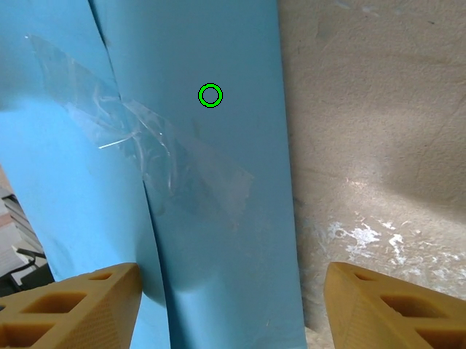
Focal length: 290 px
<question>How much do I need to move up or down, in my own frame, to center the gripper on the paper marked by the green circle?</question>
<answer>54 millimetres up</answer>
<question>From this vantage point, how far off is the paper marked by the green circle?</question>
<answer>approx. 86 millimetres</answer>
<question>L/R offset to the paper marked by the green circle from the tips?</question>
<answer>7 millimetres left</answer>
